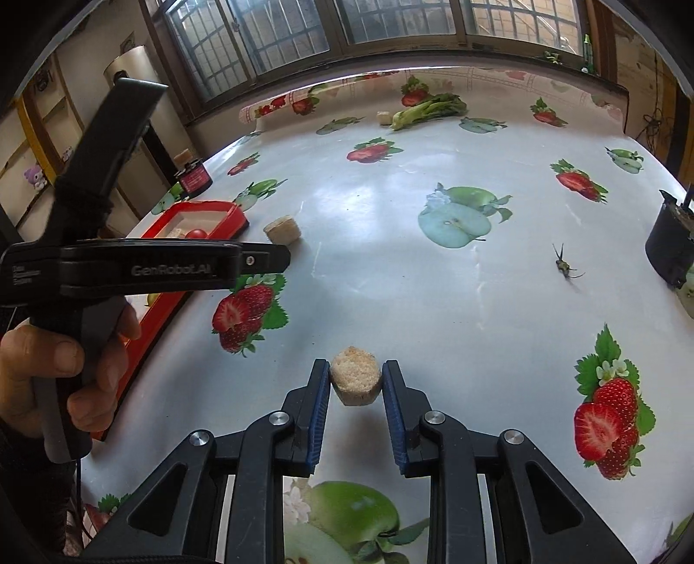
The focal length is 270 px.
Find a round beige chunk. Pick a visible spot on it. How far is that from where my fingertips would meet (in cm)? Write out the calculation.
Where the fingertips would meet: pixel (356, 372), depth ≈ 12.9 cm
Round beige chunk: pixel (355, 372), depth ≈ 11.4 cm
Forward = object depth − fingertip depth = 11.4 − 12.9 = -1.5 cm
Right of the fingertips ≈ 0.0 cm
Down from the fingertips ≈ -0.4 cm
Straight-line distance = √(forward² + right² + down²) = √((-1.5)² + 0.0² + (-0.4)²) = 1.6 cm
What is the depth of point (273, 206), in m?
0.284
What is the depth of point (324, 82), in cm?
41.0
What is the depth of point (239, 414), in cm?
14.6
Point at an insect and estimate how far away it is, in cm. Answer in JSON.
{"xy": [562, 265], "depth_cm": 15.0}
